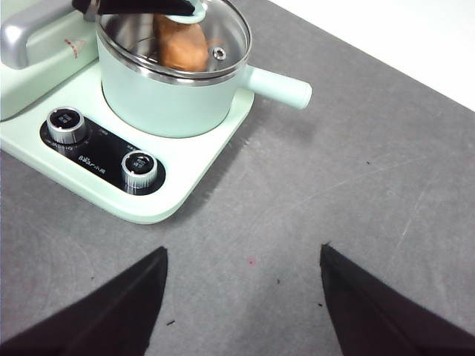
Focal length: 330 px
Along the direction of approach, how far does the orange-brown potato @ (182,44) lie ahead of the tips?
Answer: 26.6 centimetres
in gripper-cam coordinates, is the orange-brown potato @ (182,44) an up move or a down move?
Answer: up
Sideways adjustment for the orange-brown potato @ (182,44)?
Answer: left: 6.3 centimetres
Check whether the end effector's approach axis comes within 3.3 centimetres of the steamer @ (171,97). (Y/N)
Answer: N
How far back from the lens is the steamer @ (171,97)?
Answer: 32.4 centimetres
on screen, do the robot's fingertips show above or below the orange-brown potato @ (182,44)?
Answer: below
